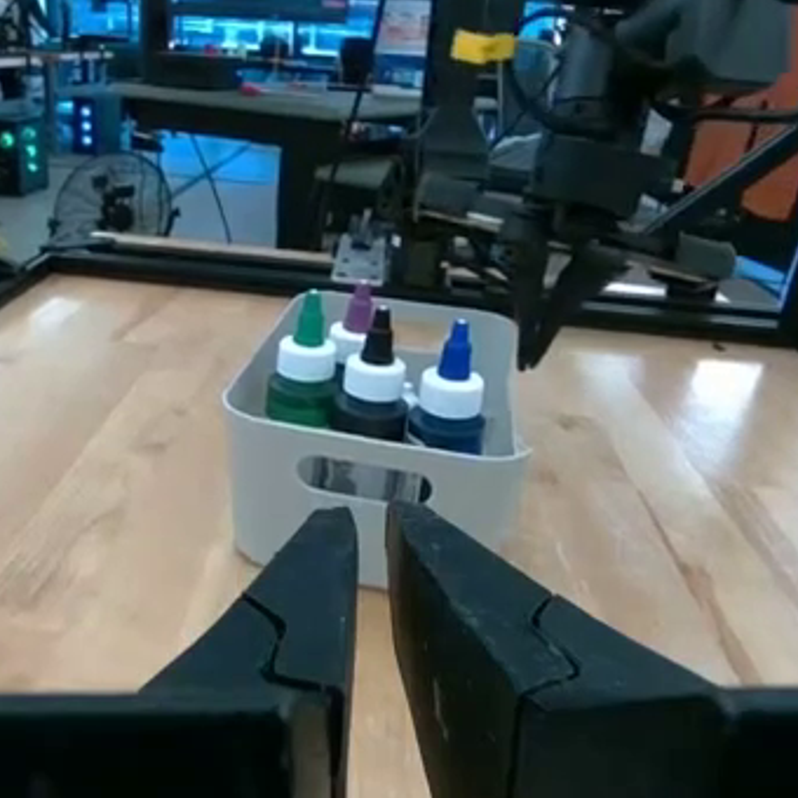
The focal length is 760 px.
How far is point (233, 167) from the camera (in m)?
3.612
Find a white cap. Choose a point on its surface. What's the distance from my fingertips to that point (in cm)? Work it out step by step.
Where the fingertips would meet: pixel (365, 524), depth ≈ 11.0 cm
White cap: pixel (447, 395), depth ≈ 33.3 cm
Forward = object depth - fingertip depth = 33.3 - 11.0 = 22.3 cm
Right of the fingertips ≈ 5.7 cm
Down from the fingertips ≈ -1.7 cm
Distance = sqrt(forward^2 + right^2 + down^2) = sqrt(22.3^2 + 5.7^2 + (-1.7)^2) = 23.1 cm
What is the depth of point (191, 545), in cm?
38.2
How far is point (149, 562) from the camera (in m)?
0.368
